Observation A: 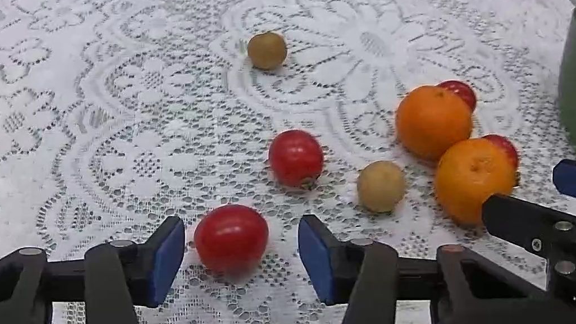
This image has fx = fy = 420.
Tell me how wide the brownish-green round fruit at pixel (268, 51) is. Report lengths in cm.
2.8 cm.

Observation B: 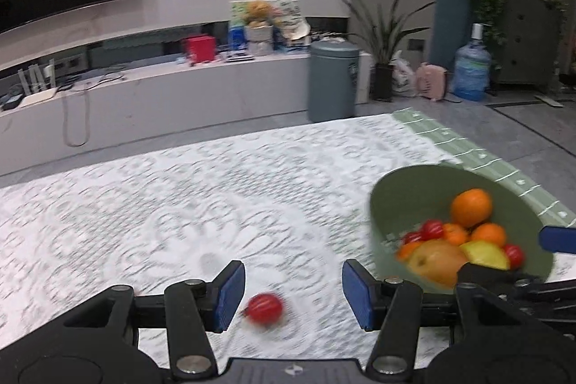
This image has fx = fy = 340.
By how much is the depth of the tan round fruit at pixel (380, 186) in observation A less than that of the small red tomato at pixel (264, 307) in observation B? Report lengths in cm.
7.2 cm.

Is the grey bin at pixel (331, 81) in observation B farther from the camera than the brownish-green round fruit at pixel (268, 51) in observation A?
Yep.

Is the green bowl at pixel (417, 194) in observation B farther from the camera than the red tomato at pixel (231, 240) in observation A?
Yep.

